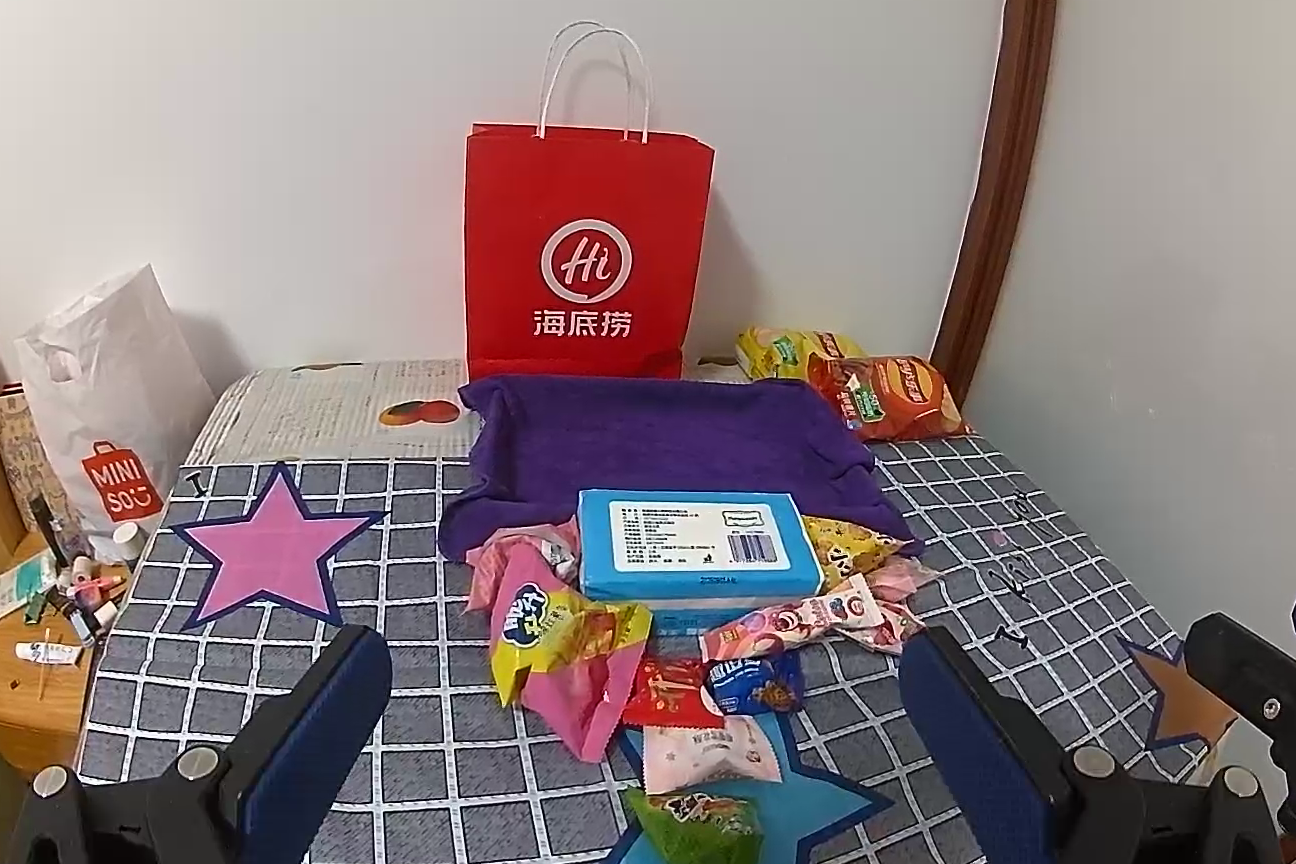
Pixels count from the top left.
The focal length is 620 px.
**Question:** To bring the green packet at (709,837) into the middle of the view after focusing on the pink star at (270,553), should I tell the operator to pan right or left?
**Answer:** right

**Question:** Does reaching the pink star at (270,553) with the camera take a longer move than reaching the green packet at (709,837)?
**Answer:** yes

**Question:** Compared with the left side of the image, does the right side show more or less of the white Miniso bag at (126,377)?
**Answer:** less

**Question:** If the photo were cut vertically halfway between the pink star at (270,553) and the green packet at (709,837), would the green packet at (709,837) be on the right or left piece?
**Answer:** right

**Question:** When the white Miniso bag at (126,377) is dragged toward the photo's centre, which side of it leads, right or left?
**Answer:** right

